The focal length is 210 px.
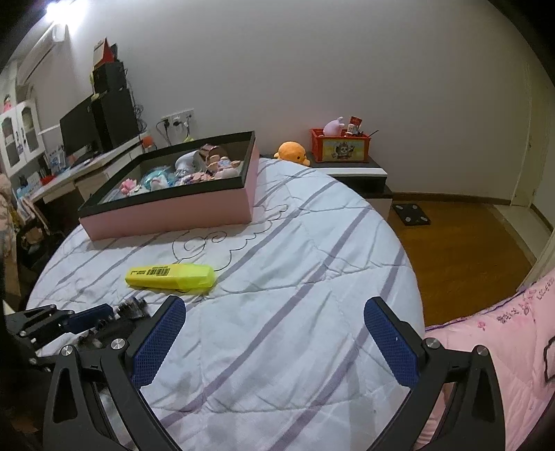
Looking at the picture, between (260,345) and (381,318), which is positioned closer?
(381,318)

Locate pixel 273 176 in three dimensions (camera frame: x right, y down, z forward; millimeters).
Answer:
(0, -96, 330)

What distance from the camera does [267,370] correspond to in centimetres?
11.9

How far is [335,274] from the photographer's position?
175mm

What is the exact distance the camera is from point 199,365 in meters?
0.124

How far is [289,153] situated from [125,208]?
945 mm

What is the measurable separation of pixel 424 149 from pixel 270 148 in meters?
1.178

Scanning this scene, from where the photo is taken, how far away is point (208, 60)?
2.967 ft

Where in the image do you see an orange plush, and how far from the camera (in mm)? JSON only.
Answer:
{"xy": [293, 153], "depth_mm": 1039}

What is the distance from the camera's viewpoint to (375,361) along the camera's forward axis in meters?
0.113

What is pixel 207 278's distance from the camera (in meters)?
0.174

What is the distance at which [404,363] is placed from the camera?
0.205ft

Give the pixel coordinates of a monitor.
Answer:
(90,128)

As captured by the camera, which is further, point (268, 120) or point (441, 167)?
point (441, 167)

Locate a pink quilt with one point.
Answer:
(503, 347)

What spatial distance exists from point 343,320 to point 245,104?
52.00 inches

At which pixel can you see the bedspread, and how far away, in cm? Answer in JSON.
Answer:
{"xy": [295, 264], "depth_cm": 18.8}

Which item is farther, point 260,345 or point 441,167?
point 441,167

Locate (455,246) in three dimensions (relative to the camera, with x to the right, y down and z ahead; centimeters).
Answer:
(125.8, 6.0, 107.3)

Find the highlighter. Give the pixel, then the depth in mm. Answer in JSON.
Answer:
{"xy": [170, 276], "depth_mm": 176}

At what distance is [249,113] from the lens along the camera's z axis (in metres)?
1.152

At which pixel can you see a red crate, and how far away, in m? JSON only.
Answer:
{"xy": [340, 145], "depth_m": 1.079}

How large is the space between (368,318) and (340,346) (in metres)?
0.038
